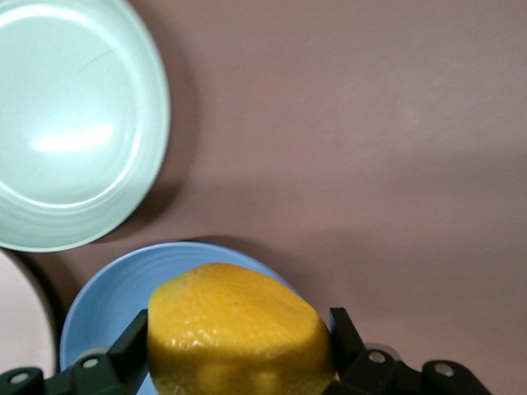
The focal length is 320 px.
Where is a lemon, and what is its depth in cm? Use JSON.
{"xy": [231, 332], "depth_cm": 11.8}
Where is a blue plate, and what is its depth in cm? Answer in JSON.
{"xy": [118, 292], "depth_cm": 24.2}
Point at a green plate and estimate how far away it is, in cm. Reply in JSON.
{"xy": [85, 106], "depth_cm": 23.0}
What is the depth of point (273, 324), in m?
0.12
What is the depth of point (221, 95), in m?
0.23
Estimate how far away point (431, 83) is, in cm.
21.7
